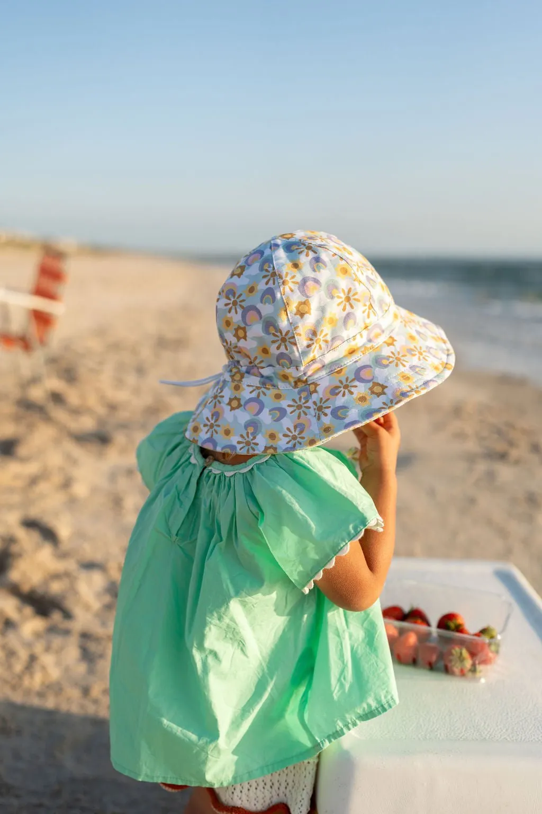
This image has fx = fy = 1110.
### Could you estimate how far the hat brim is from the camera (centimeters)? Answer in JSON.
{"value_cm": 109.6}

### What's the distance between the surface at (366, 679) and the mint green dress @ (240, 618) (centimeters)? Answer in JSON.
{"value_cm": 14.3}

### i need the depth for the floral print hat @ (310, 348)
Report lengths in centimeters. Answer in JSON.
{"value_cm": 108.2}

